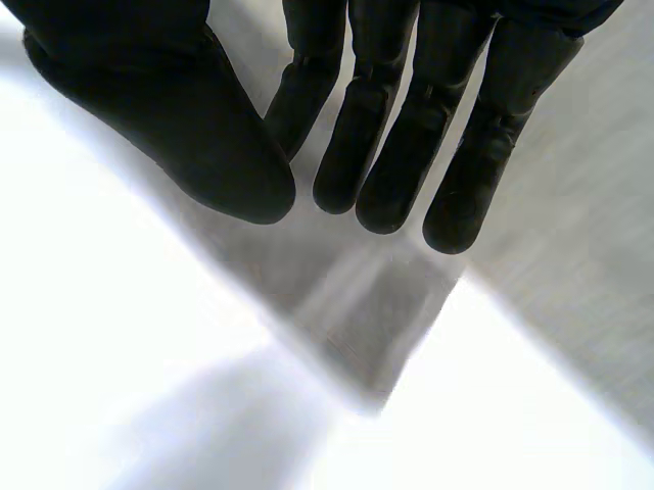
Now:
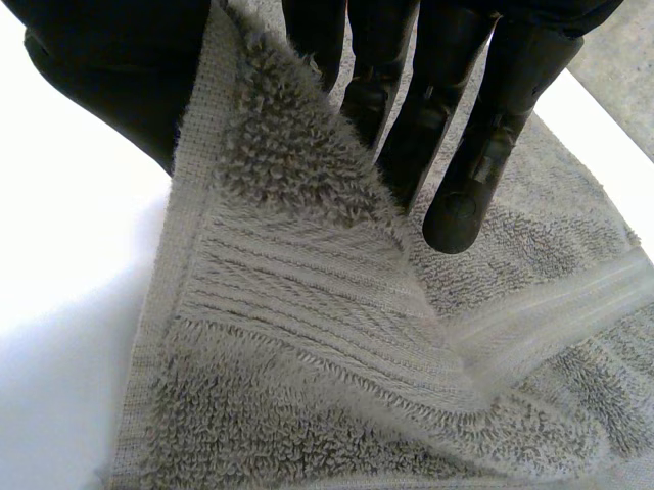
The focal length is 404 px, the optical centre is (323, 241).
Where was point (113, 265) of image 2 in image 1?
out of view
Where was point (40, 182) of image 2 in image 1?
out of view
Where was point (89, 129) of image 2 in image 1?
out of view
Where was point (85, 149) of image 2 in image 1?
out of view
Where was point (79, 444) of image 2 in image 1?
out of view
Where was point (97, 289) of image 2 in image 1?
out of view
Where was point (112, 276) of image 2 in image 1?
out of view
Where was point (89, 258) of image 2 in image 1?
out of view
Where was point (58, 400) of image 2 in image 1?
out of view
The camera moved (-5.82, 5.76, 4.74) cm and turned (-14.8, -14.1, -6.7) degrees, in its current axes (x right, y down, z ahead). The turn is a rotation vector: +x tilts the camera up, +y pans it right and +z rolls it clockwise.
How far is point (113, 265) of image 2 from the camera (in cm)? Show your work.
Same point in image 1: out of view, so can't triangulate
Depth by eye ≈ 12.4 cm
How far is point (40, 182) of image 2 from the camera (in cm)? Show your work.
Same point in image 1: out of view, so can't triangulate
Depth by eye ≈ 12.8 cm
